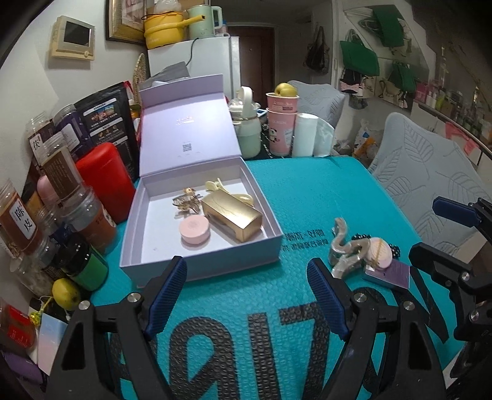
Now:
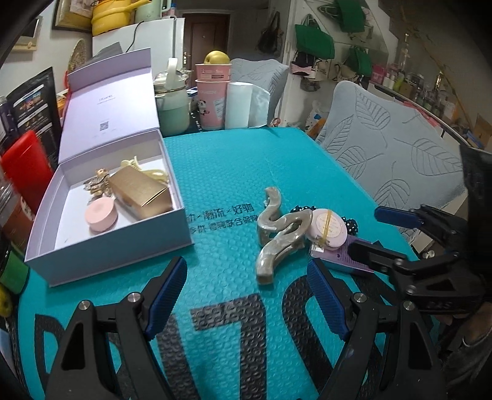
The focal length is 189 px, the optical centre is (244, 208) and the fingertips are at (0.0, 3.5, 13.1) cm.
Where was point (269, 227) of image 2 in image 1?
[340, 251]
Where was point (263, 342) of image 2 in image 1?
[327, 334]
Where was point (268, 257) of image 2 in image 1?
[338, 273]
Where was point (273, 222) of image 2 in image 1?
[342, 247]
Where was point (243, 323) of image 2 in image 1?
[316, 320]
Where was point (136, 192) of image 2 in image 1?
[234, 215]
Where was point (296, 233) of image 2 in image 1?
[358, 256]
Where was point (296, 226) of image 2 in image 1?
[356, 250]
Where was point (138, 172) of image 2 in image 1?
[230, 196]
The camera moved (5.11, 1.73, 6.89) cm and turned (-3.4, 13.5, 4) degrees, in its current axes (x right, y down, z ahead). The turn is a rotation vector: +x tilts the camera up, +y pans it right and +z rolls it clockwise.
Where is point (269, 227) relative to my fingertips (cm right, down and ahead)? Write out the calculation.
In image 1: (340, 251)
Lens distortion: too large to triangulate
Depth by eye ≈ 19.3 cm
Right of the camera = (x - centre x) · depth / focal length = (269 - 244) · 19.3 / 189 = 2.6 cm
Down from the camera = (y - centre y) · depth / focal length = (227 - 208) · 19.3 / 189 = 1.9 cm
From the fingertips = (right, down, depth) - fingertips = (2.6, 1.9, 19.3) - (0.0, 3.5, 13.1) = (2.6, -1.6, 6.2) cm
Between the fingers? no
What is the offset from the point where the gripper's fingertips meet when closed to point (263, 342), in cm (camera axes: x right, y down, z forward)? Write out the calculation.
In image 1: (327, 334)
Lens distortion: too large to triangulate
Depth by eye ≈ 14.1 cm
Right of the camera ≈ 1.7 cm
Down from the camera ≈ 12.2 cm
From the fingertips = (right, down, depth) - fingertips = (1.7, 12.2, 14.1) - (0.0, 3.5, 13.1) = (1.7, 8.7, 1.0) cm
Between the fingers? no
